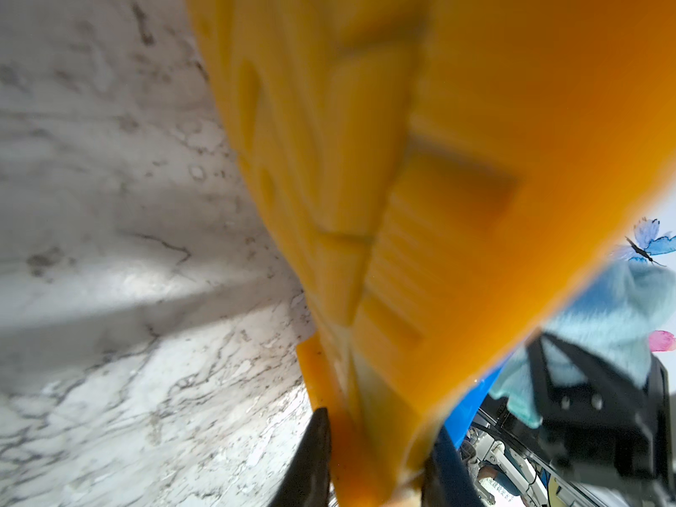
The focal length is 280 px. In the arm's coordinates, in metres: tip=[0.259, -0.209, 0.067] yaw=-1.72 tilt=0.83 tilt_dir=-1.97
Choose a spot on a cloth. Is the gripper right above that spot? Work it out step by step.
Cloth: at (627, 303)
Going straight down, the gripper lands at: (279, 327)
Offset right in the image ≈ 0.176 m
Offset up in the image ≈ -0.035 m (measured parallel to the ground, though from here the point appears above the landing spot)
Image right, in the arm's axes = (cos(yaw), sin(yaw)) = (cos(-1.72), sin(-1.72)) = (-0.149, -0.989)
Image up, in the arm's axes = (-sin(yaw), cos(yaw)) = (0.989, -0.149)
Move = offset right · image right + offset up · image up = 0.176 · (-0.149, -0.989) + (-0.035) · (0.989, -0.149) = (-0.061, -0.169) m
Target = tip + move = (0.259, -0.209) + (-0.061, -0.169) = (0.198, -0.378) m
Length of the move = √((-0.061)² + (-0.169)²) = 0.180 m
Lined up (within 0.02 m)? 0.180 ≥ 0.02, so no
